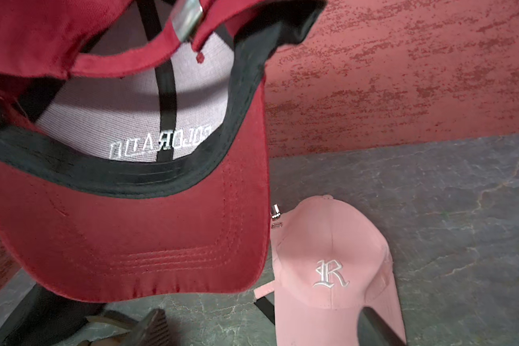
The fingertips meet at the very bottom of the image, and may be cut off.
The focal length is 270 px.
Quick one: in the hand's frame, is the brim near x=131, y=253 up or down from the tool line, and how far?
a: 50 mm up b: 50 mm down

b

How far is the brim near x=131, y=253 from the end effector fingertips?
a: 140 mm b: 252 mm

a

